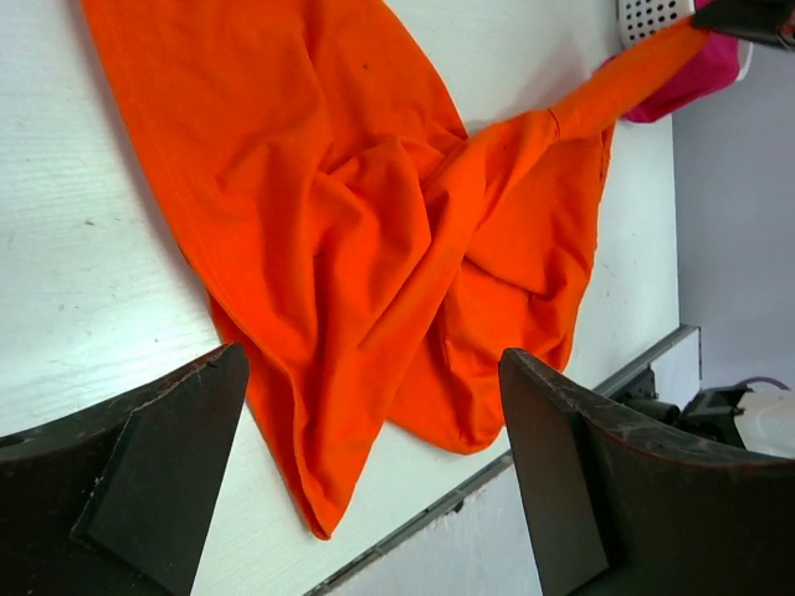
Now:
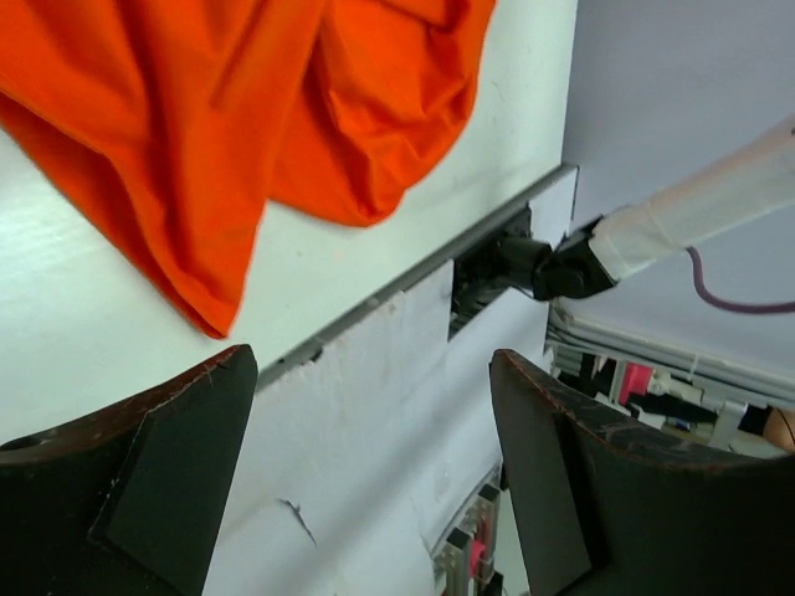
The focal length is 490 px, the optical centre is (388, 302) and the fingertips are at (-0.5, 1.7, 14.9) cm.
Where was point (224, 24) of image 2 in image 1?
[378, 294]
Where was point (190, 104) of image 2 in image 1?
[345, 345]
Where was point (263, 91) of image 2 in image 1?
[397, 339]
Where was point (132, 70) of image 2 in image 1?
[313, 321]
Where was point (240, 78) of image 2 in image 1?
[382, 330]
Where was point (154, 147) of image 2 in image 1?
[313, 371]
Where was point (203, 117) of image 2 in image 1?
[351, 354]
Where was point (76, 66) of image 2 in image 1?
[282, 318]
